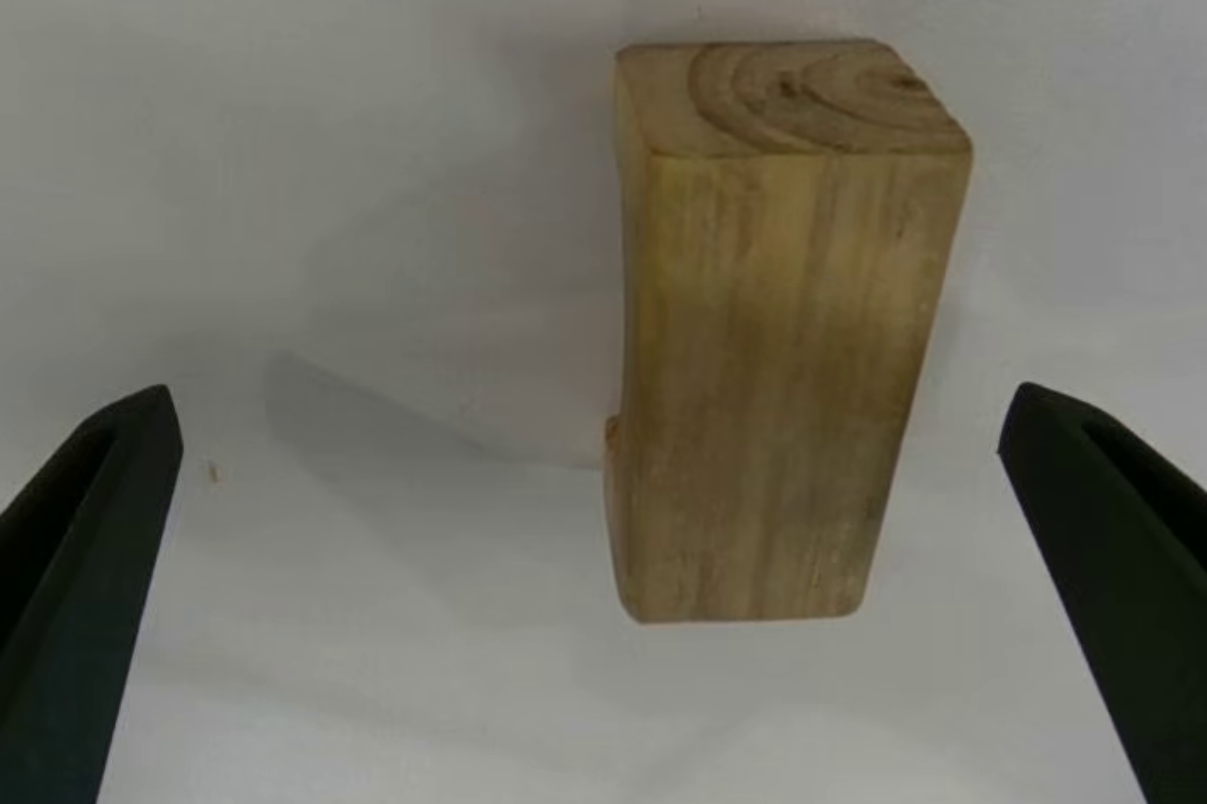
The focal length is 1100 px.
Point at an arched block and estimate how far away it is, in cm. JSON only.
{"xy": [776, 335], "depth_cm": 10.7}
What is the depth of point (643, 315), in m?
0.107
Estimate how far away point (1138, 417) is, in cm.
15.5
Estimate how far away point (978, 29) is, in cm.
11.9
